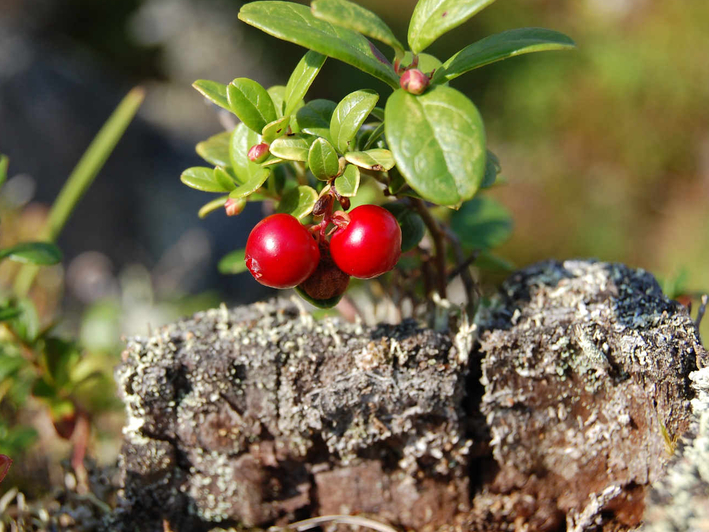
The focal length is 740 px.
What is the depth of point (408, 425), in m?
0.089
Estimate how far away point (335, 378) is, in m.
0.091
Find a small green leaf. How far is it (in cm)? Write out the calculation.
Position in the image: (319, 37)
Opposite edges: (245, 5), (398, 78)
Span in pixels = sqrt((398 - 245)^2 + (78 - 5)^2) = 170 px
Actual span ≈ 1.8 cm
Distance from the camera = focal length * actual span / span in pixels = 740 * 1.8 / 170 = 7.8 cm
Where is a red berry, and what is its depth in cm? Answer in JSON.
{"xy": [281, 251], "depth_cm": 7.7}
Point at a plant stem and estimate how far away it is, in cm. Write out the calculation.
Position in the image: (435, 242)
Opposite edges: (417, 197), (445, 298)
Span in pixels = sqrt((445 - 417)^2 + (298 - 197)^2) = 105 px
Actual span ≈ 1.4 cm
Distance from the camera = focal length * actual span / span in pixels = 740 * 1.4 / 105 = 9.9 cm
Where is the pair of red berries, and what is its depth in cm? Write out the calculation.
Position in the image: (300, 249)
Opposite edges: (245, 256), (401, 238)
Span in pixels = sqrt((401 - 245)^2 + (256 - 238)^2) = 157 px
Actual span ≈ 1.6 cm
Distance from the camera = focal length * actual span / span in pixels = 740 * 1.6 / 157 = 7.5 cm
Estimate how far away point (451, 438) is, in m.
0.090
